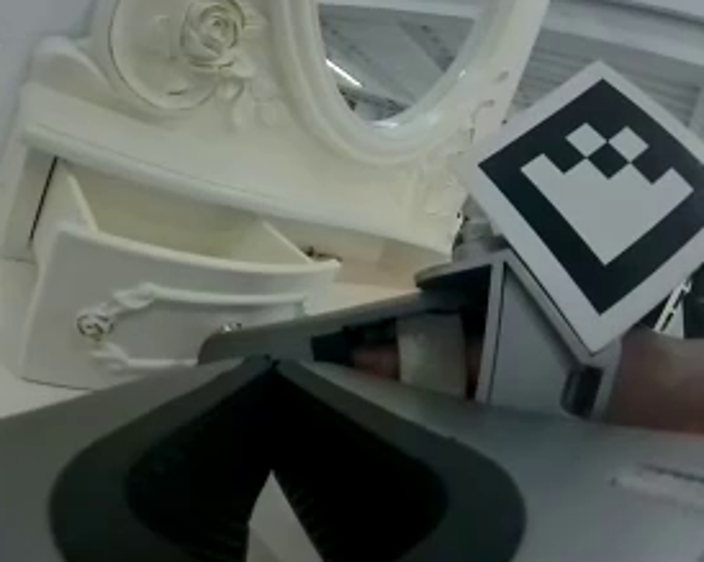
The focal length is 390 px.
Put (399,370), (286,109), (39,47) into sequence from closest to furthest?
(399,370) < (39,47) < (286,109)

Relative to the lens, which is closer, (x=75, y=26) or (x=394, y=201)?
(x=75, y=26)

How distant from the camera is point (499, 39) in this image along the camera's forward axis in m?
0.604

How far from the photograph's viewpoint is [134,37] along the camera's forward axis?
0.750 ft

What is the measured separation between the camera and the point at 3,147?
222 mm

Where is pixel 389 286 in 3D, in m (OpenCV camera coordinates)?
(0.064, 0.009, 0.681)

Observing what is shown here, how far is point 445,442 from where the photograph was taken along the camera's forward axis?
0.254 feet

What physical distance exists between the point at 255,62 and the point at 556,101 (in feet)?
1.002

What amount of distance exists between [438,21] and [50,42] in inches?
160.62

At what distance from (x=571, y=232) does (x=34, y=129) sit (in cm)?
21.4

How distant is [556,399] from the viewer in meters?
0.090

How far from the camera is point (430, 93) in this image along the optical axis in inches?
23.96

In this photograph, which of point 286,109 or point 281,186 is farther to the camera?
point 281,186

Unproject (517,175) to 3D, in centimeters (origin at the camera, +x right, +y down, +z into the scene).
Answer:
(4.5, -2.6, 10.1)

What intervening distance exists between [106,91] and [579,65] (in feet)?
13.079

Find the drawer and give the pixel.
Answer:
[158, 296]

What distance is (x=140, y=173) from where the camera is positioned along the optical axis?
0.176 metres

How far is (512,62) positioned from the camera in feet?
2.170
